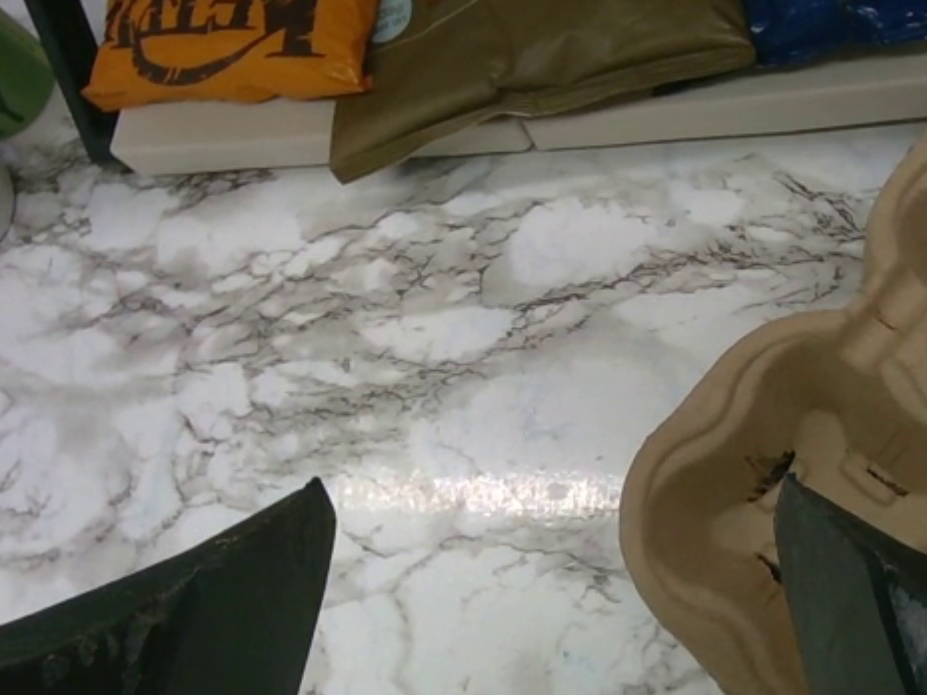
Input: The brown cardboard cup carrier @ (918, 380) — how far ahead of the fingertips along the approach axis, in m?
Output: about 0.060 metres
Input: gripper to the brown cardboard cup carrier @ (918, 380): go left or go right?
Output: right
